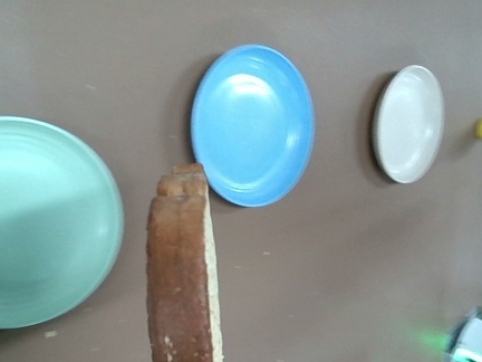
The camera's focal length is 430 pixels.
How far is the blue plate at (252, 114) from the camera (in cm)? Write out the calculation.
Real span: about 19.9 cm
Opposite edges: (252, 45), (252, 206)
Span in the image = 206 - 45 = 161 px
Depth = focal length * real span / span in the image = 430 * 19.9 / 161 = 53.1 cm
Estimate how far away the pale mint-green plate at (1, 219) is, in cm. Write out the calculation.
Real span: about 19.7 cm
Opposite edges: (1, 117), (1, 327)
Span in the image = 327 - 117 = 210 px
Depth = focal length * real span / span in the image = 430 * 19.7 / 210 = 40.3 cm
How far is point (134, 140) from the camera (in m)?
0.482
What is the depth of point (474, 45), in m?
0.882
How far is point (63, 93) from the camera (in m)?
0.427
